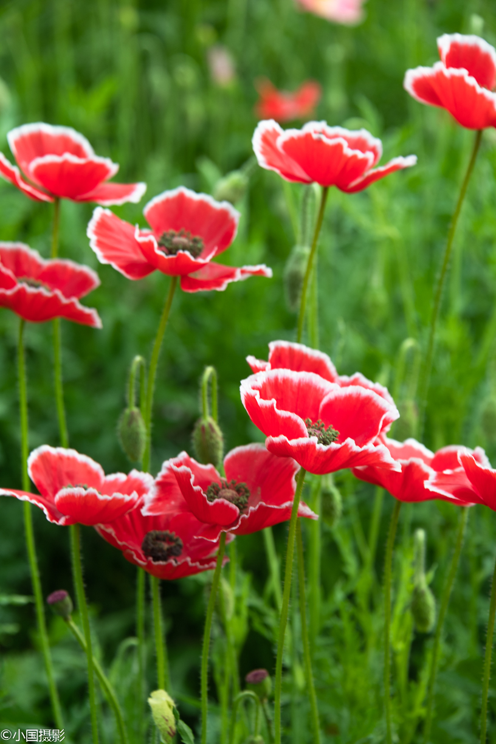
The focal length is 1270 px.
Query: how long is the poppy flower center located at (x=180, y=242)
In mm, please. Just the number.
Result: 18
Query: Length of the drooping bud located at (x=422, y=588) (mm)? Just the number.
Result: 40
Query: What would you say the width of the red crinkled petal located at (x=194, y=218) is (mm)? Just the number.
Result: 38
Query: Compute the real length of the dark green seed pod located at (x=295, y=275). In mm, please. Just the number.
Result: 28
Query: Next: overall length of the red poppy flower located at (x=173, y=241). In mm, please. Just the number.
Result: 73
